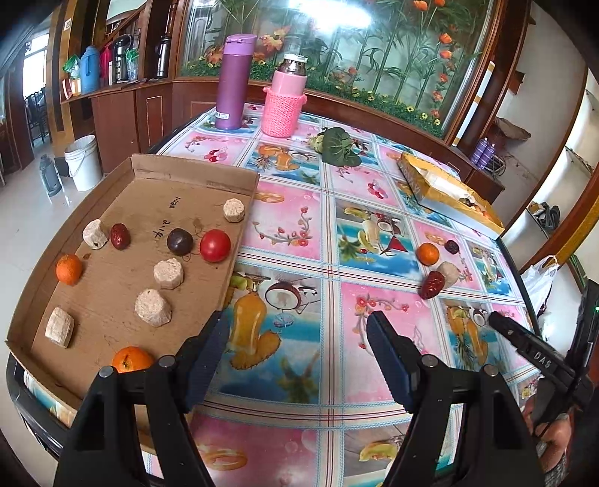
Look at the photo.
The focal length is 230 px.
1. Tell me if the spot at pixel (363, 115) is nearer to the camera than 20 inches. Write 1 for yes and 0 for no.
0
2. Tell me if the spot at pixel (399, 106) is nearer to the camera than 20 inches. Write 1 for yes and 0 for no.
0
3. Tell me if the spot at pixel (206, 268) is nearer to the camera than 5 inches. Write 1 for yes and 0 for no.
0
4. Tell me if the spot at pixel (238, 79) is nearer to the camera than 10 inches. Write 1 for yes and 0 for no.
0
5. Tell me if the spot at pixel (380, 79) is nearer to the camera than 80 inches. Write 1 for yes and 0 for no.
1
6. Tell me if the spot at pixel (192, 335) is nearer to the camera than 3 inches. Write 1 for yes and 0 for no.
0
